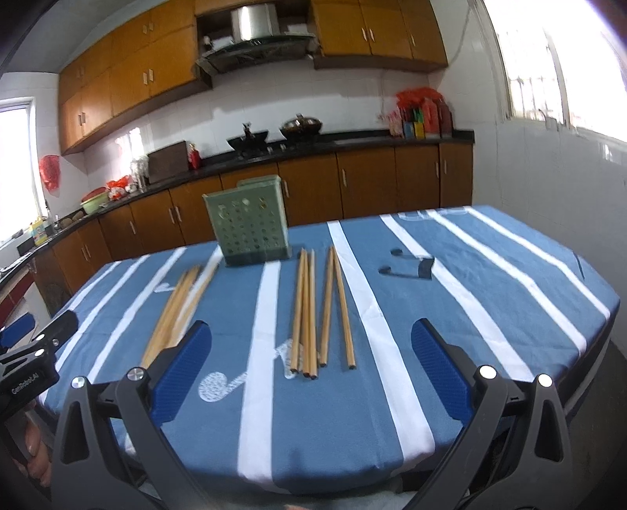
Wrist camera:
What's the camera depth reading for the point at (370, 168)?
Answer: approx. 148 centimeters
Along the viewing direction, how far away is the point at (392, 173)?
Answer: approx. 152 centimeters
Estimate the camera's range to the point at (462, 106).
Answer: approx. 140 centimeters
Is distance camera to the point at (181, 257) smaller than 100 centimeters? Reply YES or NO.
Answer: YES
At what distance from the camera does the point at (209, 235) appear?
Answer: approx. 153 centimeters
